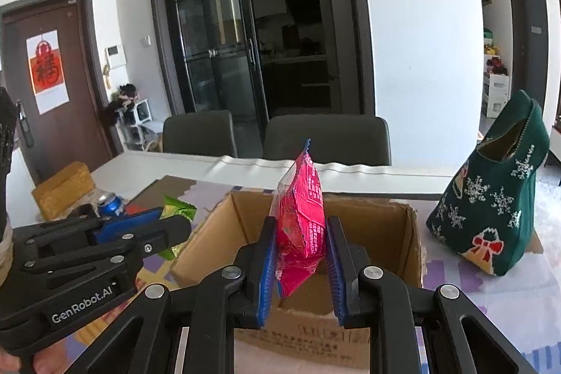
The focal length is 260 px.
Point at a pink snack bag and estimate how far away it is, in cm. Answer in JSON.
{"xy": [296, 208], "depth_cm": 10.4}
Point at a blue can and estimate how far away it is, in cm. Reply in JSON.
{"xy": [110, 205], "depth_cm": 41.0}
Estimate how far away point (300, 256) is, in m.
0.102
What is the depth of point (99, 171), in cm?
84.1
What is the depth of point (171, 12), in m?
1.557
